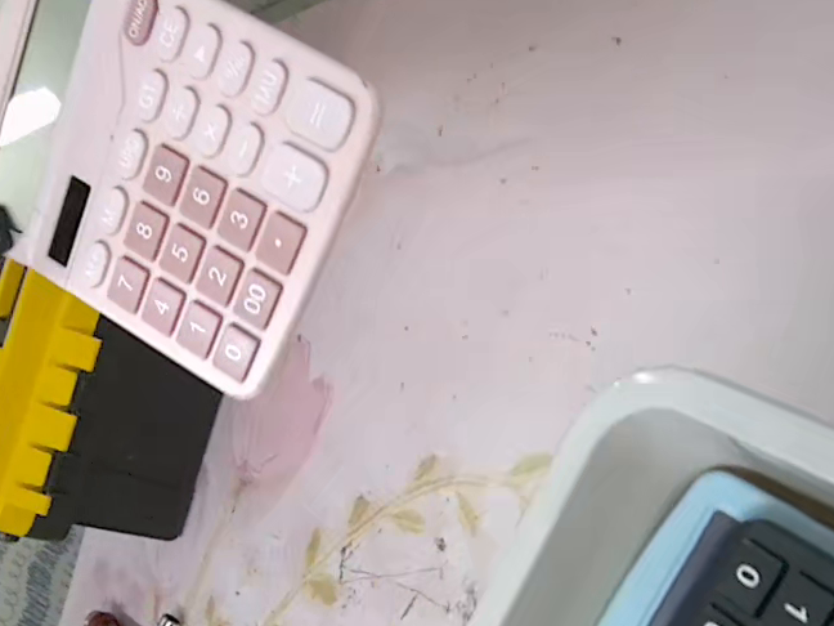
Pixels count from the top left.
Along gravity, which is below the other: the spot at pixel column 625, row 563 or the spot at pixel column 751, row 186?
the spot at pixel column 751, row 186
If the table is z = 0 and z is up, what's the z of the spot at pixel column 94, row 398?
11.6 cm
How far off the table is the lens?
37.8 cm
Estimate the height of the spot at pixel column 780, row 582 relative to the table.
10.5 cm
